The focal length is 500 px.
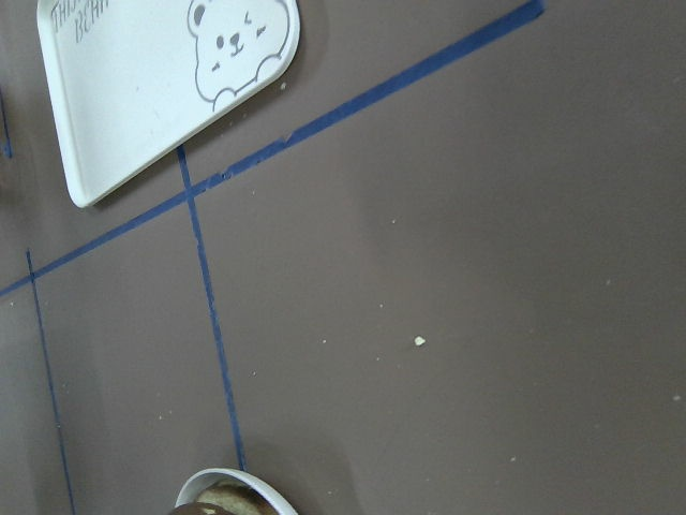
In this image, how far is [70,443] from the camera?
0.67 m

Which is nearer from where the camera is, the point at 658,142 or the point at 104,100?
the point at 658,142

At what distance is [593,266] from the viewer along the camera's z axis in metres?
0.25

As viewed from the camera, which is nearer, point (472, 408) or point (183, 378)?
point (472, 408)

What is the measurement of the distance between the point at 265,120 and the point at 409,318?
19.1 cm

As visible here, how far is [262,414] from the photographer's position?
41.8cm

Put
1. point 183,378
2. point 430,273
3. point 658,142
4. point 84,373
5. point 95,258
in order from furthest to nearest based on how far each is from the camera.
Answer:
1. point 84,373
2. point 95,258
3. point 183,378
4. point 430,273
5. point 658,142

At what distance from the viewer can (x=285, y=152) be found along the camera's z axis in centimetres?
37.6

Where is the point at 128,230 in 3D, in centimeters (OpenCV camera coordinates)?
(-23.1, -2.8, 52.9)

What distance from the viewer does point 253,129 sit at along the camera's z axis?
39.6 centimetres

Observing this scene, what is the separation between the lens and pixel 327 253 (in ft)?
1.18

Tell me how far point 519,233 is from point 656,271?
2.65 inches

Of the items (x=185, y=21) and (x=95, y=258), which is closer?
(x=185, y=21)

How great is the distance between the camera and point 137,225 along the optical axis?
1.694 feet

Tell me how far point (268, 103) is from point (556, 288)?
0.818 ft

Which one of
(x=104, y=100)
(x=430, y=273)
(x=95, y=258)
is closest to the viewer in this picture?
(x=430, y=273)

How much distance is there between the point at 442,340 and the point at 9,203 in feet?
2.38

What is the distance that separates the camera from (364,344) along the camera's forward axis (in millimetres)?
345

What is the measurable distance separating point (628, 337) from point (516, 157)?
108 millimetres

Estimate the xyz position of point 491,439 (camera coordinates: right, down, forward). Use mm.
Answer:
(87, 108, 292)

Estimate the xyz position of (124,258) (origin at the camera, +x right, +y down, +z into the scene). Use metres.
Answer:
(-0.239, 0.002, 0.539)

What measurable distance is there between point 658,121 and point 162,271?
1.407 ft

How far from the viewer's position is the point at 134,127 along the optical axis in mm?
498
